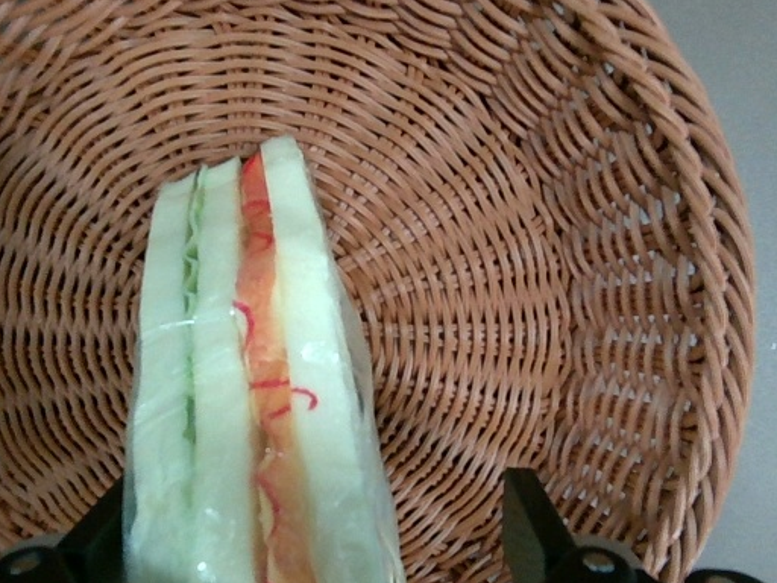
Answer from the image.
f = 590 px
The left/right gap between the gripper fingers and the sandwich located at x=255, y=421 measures 1.5 cm left.
